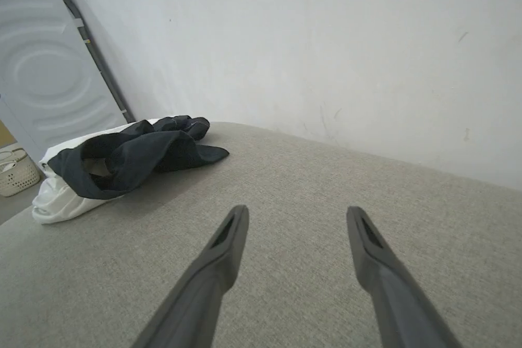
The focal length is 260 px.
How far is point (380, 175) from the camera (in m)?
0.295
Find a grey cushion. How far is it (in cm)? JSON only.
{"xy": [518, 258], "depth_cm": 18.0}
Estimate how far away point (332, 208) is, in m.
0.250
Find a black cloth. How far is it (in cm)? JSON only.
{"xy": [156, 147], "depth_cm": 29.7}
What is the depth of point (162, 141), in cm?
30.4
